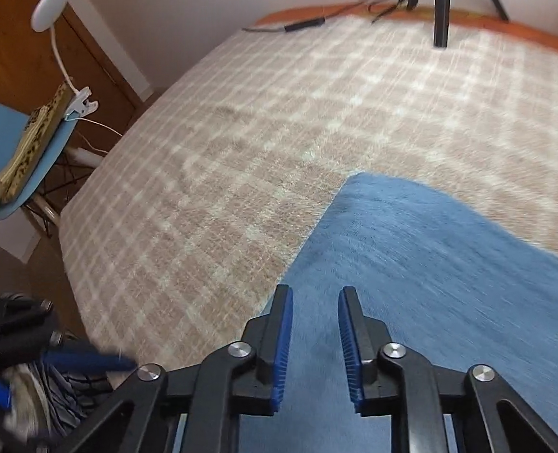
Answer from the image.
How far apart, point to point, are point (360, 44) and point (81, 241)? I need it in mm. Use a full sentence.
Answer:
Measured in 3D, the distance from point (360, 44) to point (81, 241) is 459 mm.
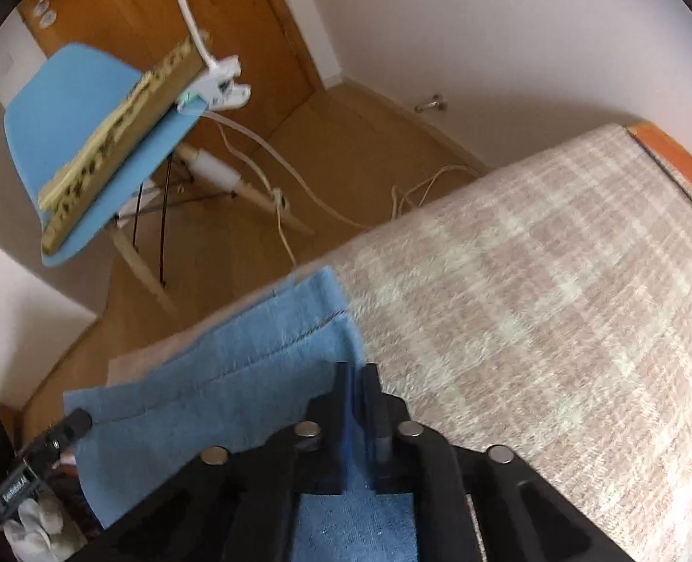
How far apart, point to point, are point (117, 141) and point (160, 106)? I need it in mm. Use a full sentence.
Answer:
Measured in 3D, the distance from point (117, 141) to point (160, 106) is 67 mm.
